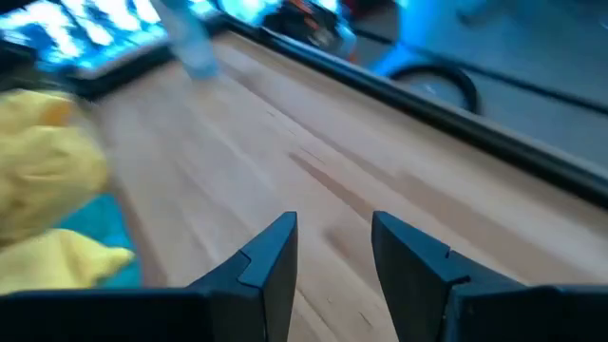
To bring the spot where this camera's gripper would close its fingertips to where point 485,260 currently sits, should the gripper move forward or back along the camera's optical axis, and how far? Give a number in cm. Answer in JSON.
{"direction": "forward", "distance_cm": 14.2}

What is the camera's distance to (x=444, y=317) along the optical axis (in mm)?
61

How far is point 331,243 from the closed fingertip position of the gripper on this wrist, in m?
0.186

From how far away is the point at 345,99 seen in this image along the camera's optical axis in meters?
0.427

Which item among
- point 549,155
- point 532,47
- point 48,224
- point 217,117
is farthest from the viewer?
point 532,47

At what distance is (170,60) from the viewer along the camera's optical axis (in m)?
0.626

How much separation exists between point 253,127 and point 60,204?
24.3cm

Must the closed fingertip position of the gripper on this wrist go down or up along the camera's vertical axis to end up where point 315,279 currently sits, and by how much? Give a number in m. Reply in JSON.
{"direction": "down", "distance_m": 0.075}

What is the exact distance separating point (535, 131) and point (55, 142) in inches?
66.88

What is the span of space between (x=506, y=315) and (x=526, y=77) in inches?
79.96

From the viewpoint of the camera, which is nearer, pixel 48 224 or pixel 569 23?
pixel 48 224

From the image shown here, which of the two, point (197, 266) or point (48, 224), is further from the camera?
point (48, 224)

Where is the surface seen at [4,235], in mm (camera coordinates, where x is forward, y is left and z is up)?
(336, 335, -69)

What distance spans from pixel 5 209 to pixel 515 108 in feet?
6.006

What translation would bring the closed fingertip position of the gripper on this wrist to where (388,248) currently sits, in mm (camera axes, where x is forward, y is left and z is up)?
(-20, -12, -4)

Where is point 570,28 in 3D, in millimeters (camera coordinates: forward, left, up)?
(1839, -1569, 866)

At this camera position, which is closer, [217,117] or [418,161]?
[418,161]

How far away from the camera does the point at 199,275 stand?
11.61 inches

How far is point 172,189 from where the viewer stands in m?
0.380

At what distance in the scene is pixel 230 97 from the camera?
49.0cm

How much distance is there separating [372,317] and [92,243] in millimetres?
278

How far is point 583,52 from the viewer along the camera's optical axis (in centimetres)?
167.2

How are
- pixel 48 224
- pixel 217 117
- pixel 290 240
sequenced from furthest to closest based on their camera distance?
pixel 217 117, pixel 48 224, pixel 290 240

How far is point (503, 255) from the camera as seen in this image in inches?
9.88

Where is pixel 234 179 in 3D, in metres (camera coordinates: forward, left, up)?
(0.370, 0.090, -0.008)

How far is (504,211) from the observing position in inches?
10.81

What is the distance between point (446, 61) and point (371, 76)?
1.703 meters
